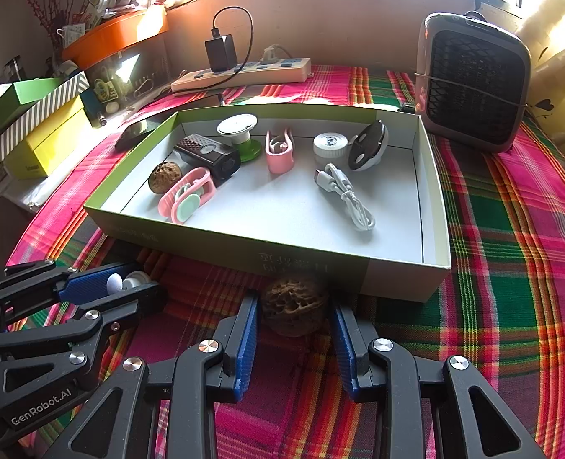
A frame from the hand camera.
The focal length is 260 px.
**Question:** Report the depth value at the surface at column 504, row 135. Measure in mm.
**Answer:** 165 mm

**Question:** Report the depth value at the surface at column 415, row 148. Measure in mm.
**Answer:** 186 mm

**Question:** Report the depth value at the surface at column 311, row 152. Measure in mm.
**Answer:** 210 mm

